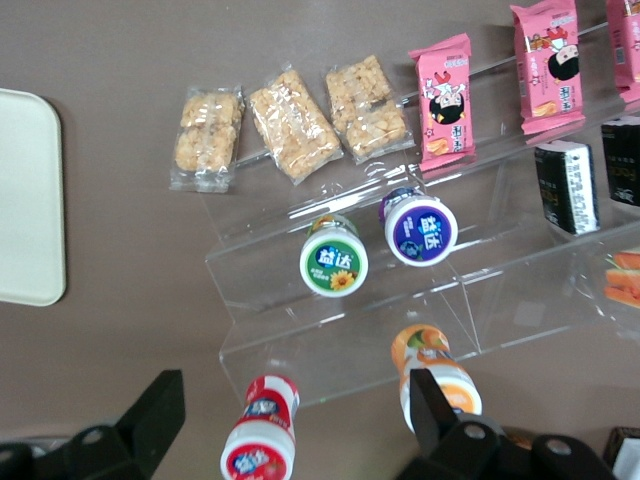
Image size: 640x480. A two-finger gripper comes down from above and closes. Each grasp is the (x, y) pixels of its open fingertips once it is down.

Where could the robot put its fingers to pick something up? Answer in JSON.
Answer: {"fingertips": [[381, 255], [448, 194]]}

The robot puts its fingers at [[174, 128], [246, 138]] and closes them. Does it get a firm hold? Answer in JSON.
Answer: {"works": true}

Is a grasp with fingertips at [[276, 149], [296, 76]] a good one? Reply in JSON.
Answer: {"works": false, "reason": "too_narrow"}

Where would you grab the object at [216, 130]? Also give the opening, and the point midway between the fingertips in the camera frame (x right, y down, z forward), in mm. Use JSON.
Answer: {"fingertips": [[255, 132], [318, 94]], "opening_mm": 83, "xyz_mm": [-43, -143, 433]}

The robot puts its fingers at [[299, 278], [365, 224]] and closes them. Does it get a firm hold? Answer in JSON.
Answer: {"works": true}

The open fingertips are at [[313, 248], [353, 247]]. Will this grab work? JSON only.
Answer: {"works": false, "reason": "too_narrow"}

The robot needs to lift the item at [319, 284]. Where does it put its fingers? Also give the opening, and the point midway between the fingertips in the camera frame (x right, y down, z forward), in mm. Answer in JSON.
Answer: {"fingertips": [[291, 253], [376, 254]], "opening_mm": 75, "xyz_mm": [8, 12, 337]}

